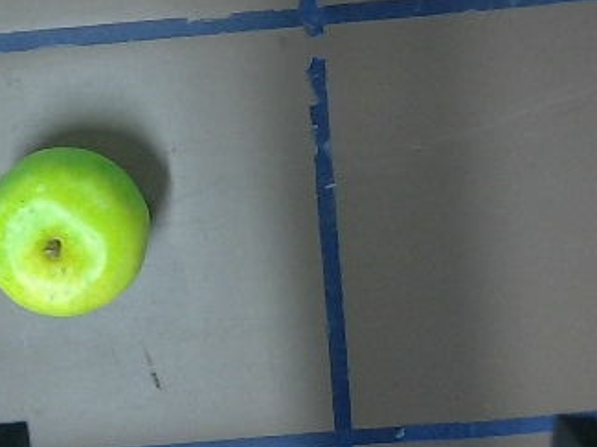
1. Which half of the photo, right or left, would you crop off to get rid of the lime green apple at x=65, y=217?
Left.
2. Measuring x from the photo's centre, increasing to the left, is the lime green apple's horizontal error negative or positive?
Positive.
